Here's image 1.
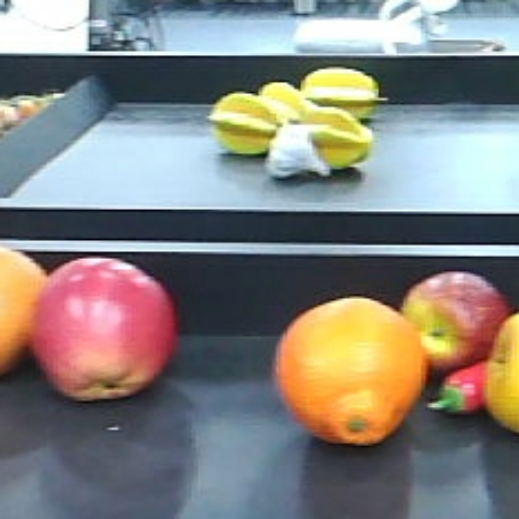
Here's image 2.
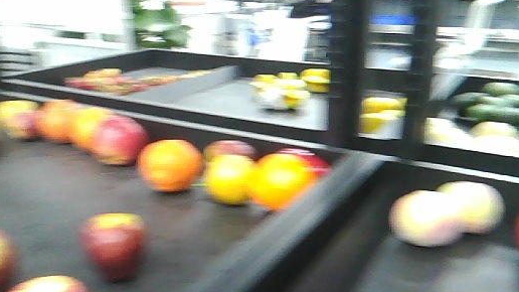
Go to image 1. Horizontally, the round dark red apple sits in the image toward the left.
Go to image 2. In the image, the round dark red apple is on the left.
